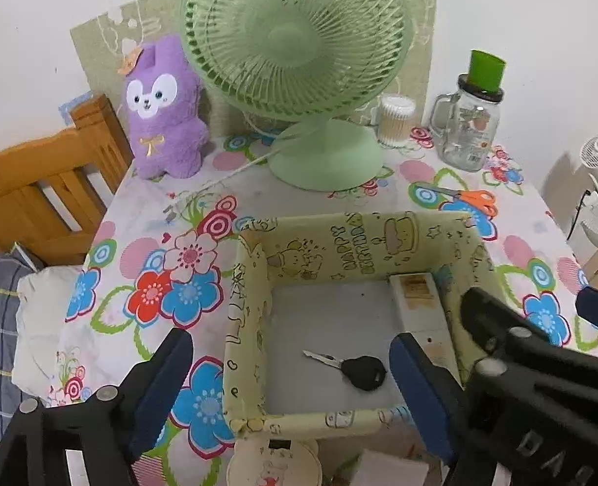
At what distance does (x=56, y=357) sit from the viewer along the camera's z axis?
10.31 inches

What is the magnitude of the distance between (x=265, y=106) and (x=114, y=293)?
0.284m

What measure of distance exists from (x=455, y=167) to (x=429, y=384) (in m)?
0.442

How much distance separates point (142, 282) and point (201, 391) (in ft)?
0.514

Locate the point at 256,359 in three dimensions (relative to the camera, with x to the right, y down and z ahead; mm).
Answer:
(-31, 84, 205)

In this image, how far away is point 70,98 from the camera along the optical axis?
1.306 feet

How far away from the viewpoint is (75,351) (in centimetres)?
26.8

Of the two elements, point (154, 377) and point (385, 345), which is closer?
point (154, 377)

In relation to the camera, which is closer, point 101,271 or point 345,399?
point 345,399

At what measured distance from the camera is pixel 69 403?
8.91 inches

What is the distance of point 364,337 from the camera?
26.5 cm

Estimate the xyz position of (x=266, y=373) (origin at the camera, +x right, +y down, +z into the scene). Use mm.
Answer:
(-28, 114, 245)

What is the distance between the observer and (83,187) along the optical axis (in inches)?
20.82

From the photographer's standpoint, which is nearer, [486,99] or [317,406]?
[317,406]

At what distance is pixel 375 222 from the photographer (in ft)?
0.783

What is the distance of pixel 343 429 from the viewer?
0.458 ft

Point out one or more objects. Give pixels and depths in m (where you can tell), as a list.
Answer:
- black-headed key [361,371]: 0.243 m
- white remote [420,307]: 0.256 m
- wooden chair [26,194]
- green desk fan [300,37]: 0.209 m
- pale green cartoon-print box [246,317]: 0.202 m
- cream round gadget [273,478]: 0.177 m

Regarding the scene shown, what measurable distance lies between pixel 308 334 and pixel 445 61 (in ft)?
1.626
